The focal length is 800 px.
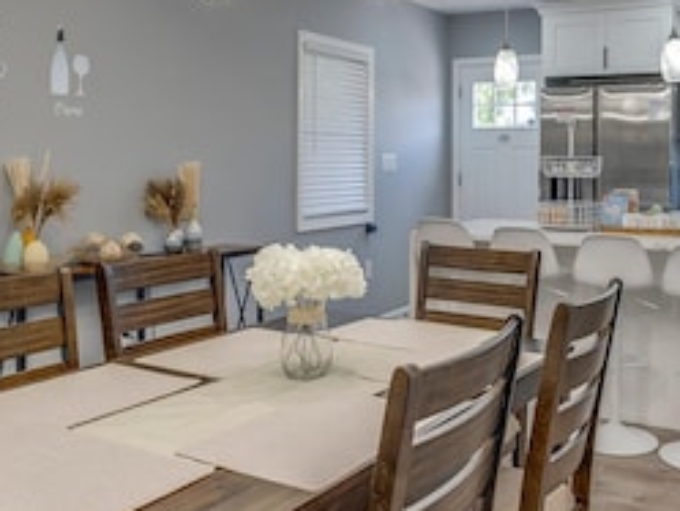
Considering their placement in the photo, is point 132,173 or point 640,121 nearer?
point 132,173

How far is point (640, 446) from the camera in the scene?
369 centimetres

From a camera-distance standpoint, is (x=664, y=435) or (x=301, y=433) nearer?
(x=301, y=433)

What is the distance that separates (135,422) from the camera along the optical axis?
70.1 inches

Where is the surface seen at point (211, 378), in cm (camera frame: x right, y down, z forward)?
(-31, 29, 211)

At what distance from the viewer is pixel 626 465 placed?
3.53m

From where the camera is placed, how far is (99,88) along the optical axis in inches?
151

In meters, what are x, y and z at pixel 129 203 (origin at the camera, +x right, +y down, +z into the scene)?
(-1.00, -0.28, 4.04)

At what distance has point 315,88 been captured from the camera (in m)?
5.27

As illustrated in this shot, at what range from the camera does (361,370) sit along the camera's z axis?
2.13 metres

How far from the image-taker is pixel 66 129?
3.70 m

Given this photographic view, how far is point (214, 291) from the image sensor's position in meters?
2.70

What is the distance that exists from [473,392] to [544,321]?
2.81 meters

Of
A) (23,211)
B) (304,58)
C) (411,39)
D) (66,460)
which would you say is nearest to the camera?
(66,460)

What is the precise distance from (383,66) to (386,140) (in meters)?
0.56

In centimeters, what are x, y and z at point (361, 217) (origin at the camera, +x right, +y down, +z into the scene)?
(18, -30, 575)

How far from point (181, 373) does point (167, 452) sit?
572 millimetres

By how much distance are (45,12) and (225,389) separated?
231 cm

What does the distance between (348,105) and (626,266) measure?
2675 millimetres

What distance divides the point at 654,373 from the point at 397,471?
3046 mm

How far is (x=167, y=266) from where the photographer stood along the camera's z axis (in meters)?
2.57

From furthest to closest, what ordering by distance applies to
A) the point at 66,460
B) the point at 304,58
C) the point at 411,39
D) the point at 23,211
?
the point at 411,39 → the point at 304,58 → the point at 23,211 → the point at 66,460
